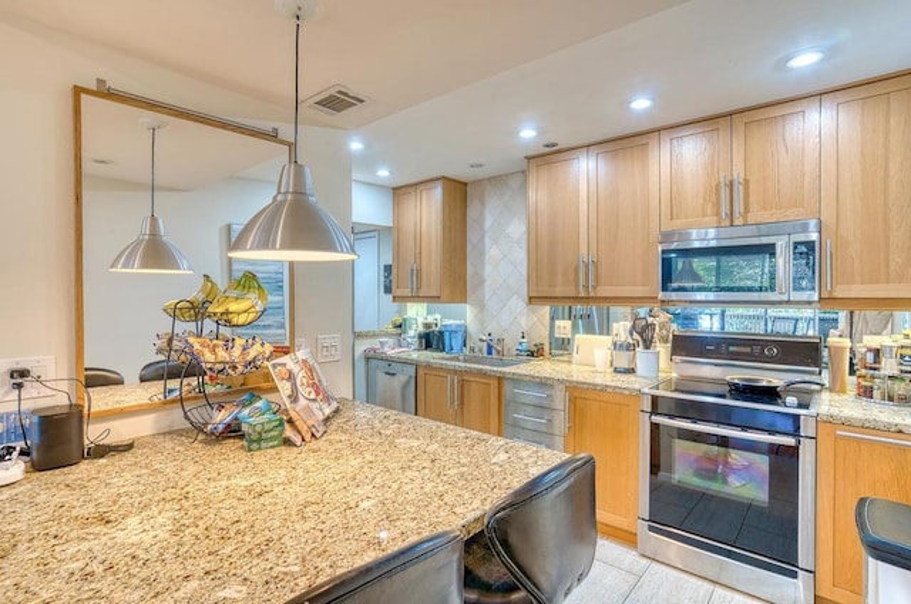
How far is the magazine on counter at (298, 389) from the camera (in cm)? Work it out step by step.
Edge pixels: (279, 357), (321, 436)
True size ≈ 31.6 cm
Size in pixels = √((321 - 279)² + (436 - 357)²) = 89 px
Focal length ≈ 450 px
Depth = focal length · true size / size in pixels = 450 · 31.6 / 89 = 159.8 cm
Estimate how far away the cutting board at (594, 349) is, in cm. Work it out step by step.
Edge pixels: (572, 351), (611, 351)
True size ≈ 26.4 cm
Size in pixels = 611 - 572 = 39 px
Depth = focal length · true size / size in pixels = 450 · 26.4 / 39 = 304.6 cm
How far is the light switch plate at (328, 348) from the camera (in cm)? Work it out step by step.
Edge pixels: (328, 334), (328, 362)
True size ≈ 13.3 cm
Size in pixels = 362 - 334 = 28 px
Depth = focal length · true size / size in pixels = 450 · 13.3 / 28 = 213.8 cm
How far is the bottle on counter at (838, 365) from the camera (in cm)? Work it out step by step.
Edge pixels: (838, 336), (838, 393)
True size ≈ 28.0 cm
Size in pixels = 393 - 336 = 57 px
Depth = focal length · true size / size in pixels = 450 · 28.0 / 57 = 221.1 cm
